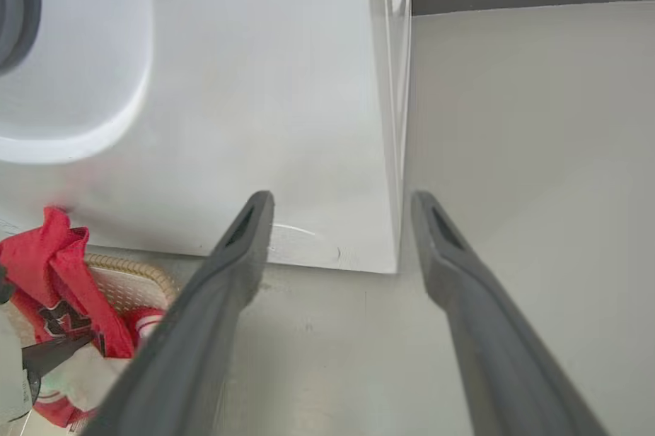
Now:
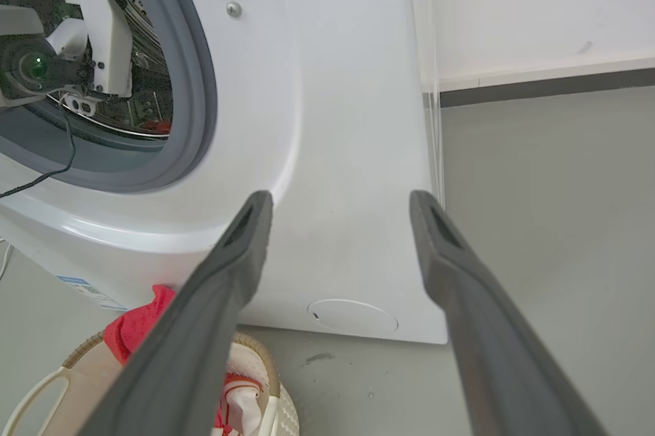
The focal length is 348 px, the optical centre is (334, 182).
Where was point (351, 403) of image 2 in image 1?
[287, 335]
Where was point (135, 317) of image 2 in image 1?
[16, 243]
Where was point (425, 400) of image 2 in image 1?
[367, 332]
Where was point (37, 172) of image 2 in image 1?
out of view
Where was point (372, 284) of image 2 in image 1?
[303, 202]
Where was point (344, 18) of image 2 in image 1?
out of view
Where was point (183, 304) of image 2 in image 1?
on the gripper
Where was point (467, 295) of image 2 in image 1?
on the gripper
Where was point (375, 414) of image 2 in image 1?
[312, 346]
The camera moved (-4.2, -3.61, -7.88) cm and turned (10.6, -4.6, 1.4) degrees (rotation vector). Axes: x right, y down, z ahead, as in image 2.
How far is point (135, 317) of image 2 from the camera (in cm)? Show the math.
Match in image 1: (16, 243)
Lens distortion: too large to triangulate
Depth by eye ≈ 42.6 cm
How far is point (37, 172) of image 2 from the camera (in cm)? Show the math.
Match in image 1: out of view, so can't triangulate
Depth by eye ≈ 38.2 cm
